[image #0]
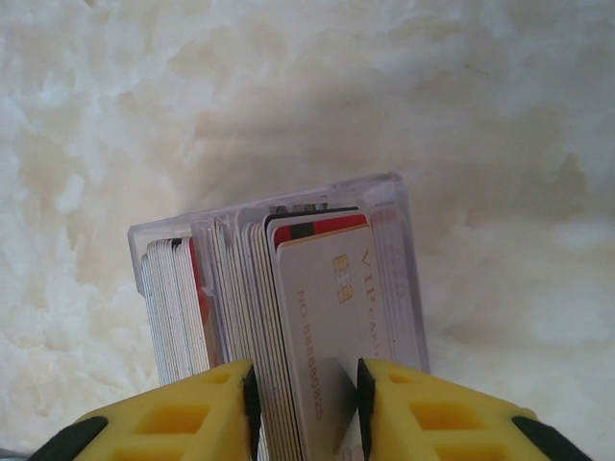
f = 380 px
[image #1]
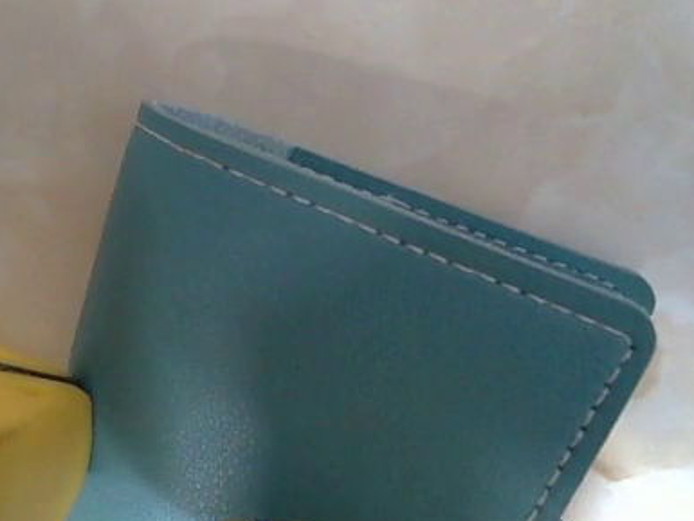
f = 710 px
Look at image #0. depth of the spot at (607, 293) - 13 cm
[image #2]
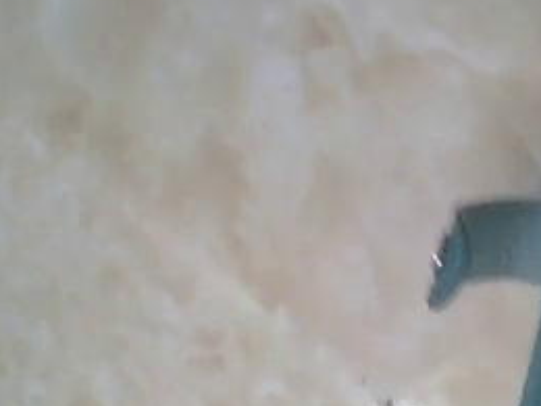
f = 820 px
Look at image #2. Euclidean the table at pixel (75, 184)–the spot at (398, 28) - 14 cm
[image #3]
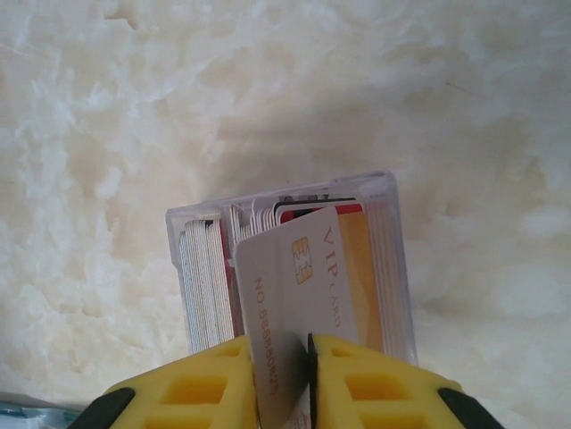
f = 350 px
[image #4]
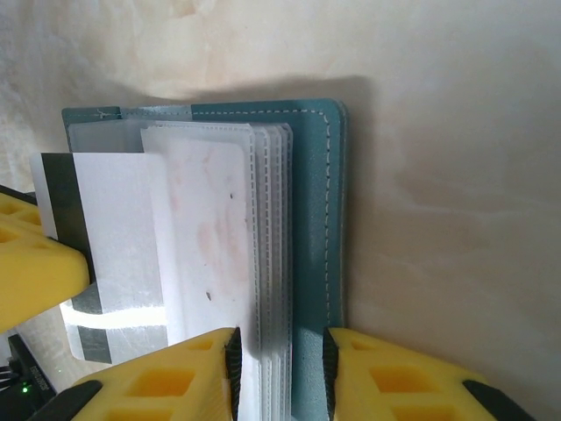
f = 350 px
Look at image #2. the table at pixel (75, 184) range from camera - 32 cm
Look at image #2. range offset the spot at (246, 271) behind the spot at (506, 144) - 6 cm
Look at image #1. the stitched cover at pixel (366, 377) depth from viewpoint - 9 cm
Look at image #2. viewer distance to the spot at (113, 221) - 31 cm
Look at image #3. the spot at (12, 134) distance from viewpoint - 26 cm
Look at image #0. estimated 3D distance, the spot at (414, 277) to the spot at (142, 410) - 11 cm
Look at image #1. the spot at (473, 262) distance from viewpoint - 8 cm
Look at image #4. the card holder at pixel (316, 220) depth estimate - 9 cm
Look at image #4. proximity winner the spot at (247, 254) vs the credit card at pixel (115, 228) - the spot at (247, 254)
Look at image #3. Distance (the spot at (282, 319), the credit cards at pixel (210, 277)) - 6 cm
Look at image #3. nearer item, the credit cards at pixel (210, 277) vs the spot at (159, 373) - the spot at (159, 373)
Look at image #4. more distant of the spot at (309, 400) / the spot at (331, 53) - the spot at (309, 400)
